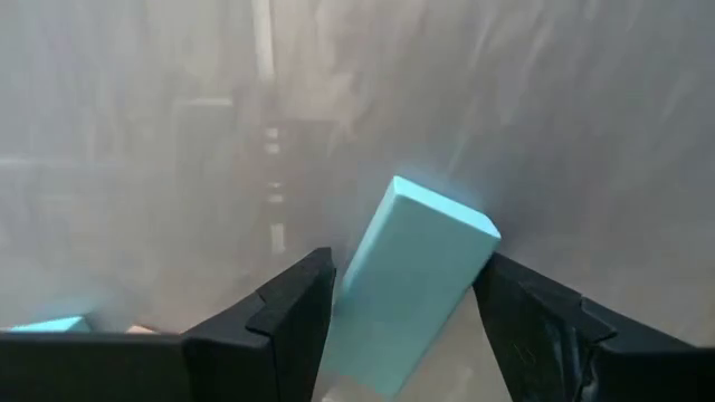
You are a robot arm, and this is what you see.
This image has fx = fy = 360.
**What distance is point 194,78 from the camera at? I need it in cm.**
about 9.4 cm

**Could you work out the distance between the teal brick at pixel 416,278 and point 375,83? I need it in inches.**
about 2.0 in

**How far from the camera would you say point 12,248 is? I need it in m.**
about 0.117 m

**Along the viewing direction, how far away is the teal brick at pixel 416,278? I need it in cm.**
about 9.6 cm

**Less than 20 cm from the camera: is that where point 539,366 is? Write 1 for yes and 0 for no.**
1

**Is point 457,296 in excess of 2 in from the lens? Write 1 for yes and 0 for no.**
1

